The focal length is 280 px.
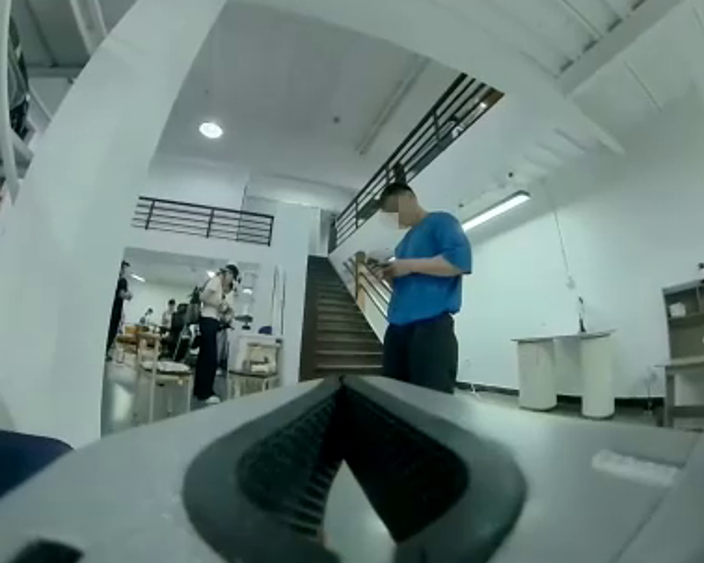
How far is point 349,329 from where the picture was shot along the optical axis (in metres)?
3.815

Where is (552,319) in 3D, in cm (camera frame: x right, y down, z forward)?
(223.8, 47.7, 285.2)

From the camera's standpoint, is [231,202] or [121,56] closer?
[121,56]

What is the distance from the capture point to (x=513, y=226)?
11.157ft

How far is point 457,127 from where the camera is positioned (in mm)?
3055

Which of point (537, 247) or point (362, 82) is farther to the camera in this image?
point (362, 82)

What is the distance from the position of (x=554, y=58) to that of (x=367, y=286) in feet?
12.517

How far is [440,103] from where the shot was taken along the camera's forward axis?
3.004 meters

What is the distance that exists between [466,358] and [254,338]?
9.804 ft

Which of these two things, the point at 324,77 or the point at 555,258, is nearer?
the point at 555,258

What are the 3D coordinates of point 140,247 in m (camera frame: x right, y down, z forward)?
(-4.375, -0.611, 4.905)

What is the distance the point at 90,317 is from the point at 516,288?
3.886m

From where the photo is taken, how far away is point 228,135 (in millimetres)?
5522

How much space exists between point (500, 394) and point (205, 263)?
5801 millimetres

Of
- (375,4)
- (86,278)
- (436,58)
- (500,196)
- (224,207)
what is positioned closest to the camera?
(86,278)

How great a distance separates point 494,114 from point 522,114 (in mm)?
263

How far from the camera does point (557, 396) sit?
262.9 cm

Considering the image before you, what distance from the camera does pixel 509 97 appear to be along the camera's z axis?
1915mm

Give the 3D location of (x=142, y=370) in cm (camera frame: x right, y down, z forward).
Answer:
(-151.4, 69.8, 174.3)

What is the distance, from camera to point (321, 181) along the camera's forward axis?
21.381 ft

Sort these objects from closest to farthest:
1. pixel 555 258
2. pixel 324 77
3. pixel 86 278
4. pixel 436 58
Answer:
1. pixel 86 278
2. pixel 436 58
3. pixel 555 258
4. pixel 324 77

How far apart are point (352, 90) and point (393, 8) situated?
4163mm

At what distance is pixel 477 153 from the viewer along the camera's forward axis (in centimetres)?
255.0
